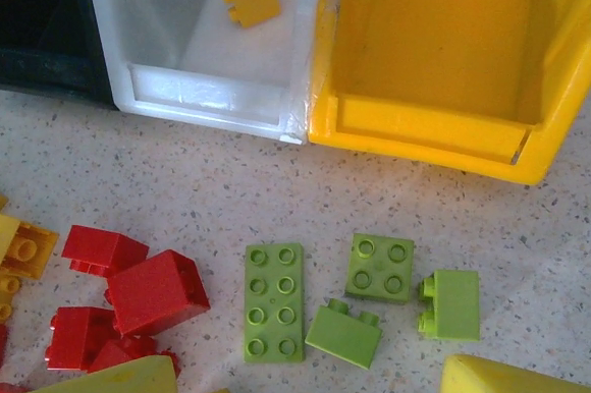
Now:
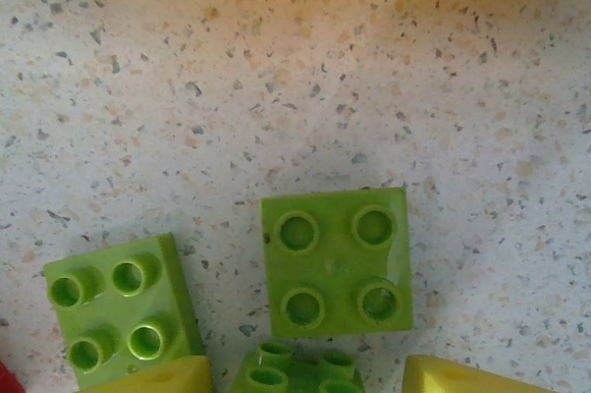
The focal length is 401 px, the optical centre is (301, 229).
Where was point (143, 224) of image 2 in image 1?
[290, 240]
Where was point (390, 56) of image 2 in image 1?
[416, 191]
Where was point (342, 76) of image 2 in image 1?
[394, 195]
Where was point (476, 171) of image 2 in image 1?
[449, 246]
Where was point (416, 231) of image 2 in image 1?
[417, 268]
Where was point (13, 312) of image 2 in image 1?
[218, 268]
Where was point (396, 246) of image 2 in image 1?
[404, 260]
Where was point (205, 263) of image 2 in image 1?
[315, 263]
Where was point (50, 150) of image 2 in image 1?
[258, 201]
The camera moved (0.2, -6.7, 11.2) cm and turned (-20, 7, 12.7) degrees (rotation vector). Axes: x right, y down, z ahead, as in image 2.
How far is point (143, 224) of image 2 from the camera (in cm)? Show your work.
In image 1: (290, 240)
Lens distortion: small
Corrected for the turn = (290, 240) rotated by (20, -7, -12.7) degrees = (225, 104)
Shift in y = 104 − 224 = -120 px
Pixels from centre = 104 − 229 = -125 px
Depth = (focal length × move down − pixels from centre × move ahead) / shift = (401 × (-6.7) − (-125) × 11.2) / (-120) = (-2686.7 − (-1400)) / (-120) = -1286.7 / (-120) = 10.7 cm
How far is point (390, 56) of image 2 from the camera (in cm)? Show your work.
In image 1: (416, 191)
Lens distortion: small
Corrected for the turn = (416, 191) rotated by (20, -7, -12.7) degrees = (346, 21)
Shift in x = 346 − 390 = -44 px
Pixels from centre = 346 − 301 = 45 px
Depth = (focal length × move right − pixels from centre × move ahead) / shift = (401 × 0.2 − 45 × 11.2) / (-44) = (80.2 − 504) / (-44) = -423.8 / (-44) = 9.6 cm
